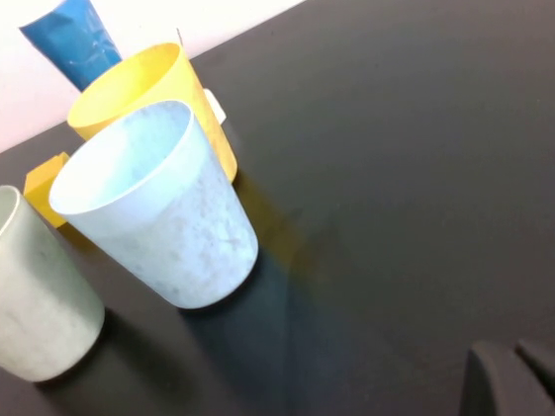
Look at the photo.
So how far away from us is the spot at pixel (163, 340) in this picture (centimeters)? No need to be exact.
around 27 centimeters
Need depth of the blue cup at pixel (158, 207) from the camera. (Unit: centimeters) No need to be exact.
around 23 centimeters
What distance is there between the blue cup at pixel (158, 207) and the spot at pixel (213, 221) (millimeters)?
around 29 millimeters
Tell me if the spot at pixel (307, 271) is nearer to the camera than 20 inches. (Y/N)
Y
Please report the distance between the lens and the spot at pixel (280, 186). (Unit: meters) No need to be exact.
around 0.31 meters
